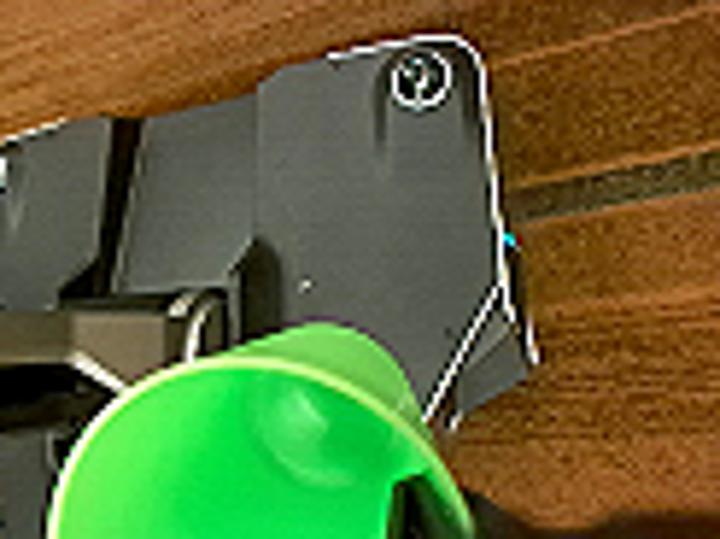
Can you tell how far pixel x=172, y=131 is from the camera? Maybe 57.9 cm.
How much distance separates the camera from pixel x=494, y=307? Around 42.8 cm.
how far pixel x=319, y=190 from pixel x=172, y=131 Estimated: 20.9 cm.
